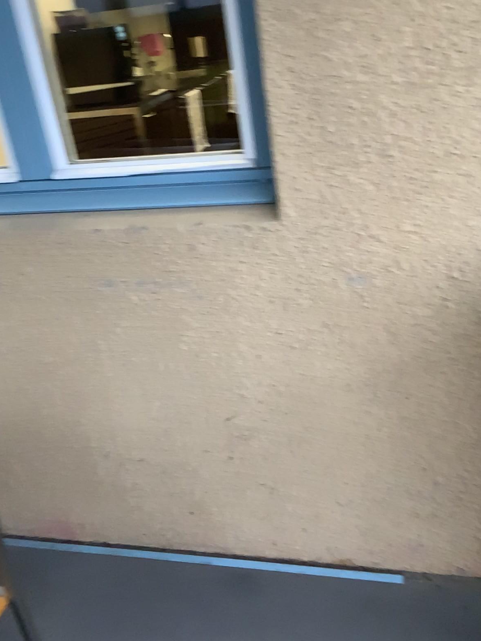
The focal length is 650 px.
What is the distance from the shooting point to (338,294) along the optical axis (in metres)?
1.43

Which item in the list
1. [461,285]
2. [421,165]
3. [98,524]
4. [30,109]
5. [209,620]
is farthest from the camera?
[98,524]

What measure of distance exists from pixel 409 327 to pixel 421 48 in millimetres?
578

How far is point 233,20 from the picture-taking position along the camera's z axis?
1.39 meters

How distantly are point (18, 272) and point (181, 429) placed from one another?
578 mm

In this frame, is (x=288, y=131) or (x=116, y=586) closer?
(x=288, y=131)

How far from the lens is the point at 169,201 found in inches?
59.9

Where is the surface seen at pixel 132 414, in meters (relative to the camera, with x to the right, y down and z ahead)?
(-0.29, 0.25, 1.75)

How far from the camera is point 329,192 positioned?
4.34ft

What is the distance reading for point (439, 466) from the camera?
1.57 m

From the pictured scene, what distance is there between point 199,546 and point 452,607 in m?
0.70

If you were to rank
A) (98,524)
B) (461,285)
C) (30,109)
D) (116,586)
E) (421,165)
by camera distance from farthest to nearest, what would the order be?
1. (98,524)
2. (116,586)
3. (30,109)
4. (461,285)
5. (421,165)

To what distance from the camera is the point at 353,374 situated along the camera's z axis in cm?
151

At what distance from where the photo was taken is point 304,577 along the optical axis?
1.78m

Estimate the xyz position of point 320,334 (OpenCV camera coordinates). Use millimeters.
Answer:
(181, 31, 1487)

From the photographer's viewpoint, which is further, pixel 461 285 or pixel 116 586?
pixel 116 586

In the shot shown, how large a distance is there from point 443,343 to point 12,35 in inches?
47.8

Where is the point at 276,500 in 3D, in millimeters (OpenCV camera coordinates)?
(97, 478, 1766)

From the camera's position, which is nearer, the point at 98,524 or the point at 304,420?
the point at 304,420

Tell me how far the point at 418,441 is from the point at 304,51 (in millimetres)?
919

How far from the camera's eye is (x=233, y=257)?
4.76 feet

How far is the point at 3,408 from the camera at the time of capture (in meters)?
1.88

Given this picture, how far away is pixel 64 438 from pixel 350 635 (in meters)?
0.91
